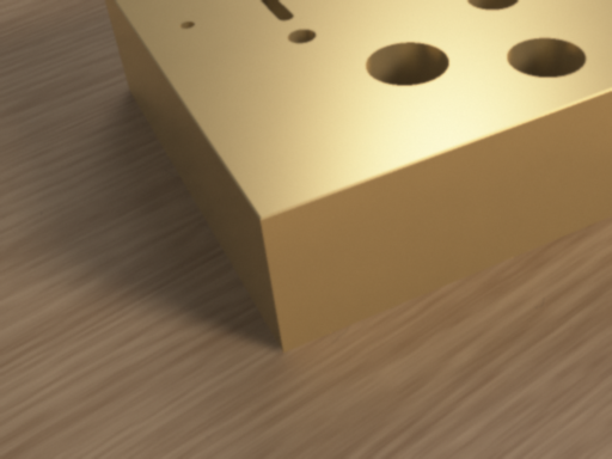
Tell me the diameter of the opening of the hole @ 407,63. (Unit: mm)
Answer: 27 millimeters
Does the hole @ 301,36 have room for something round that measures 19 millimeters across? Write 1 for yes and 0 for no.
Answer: 0
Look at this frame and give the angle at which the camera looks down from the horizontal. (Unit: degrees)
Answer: 41°
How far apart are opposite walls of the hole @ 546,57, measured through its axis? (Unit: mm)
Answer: 24 millimeters
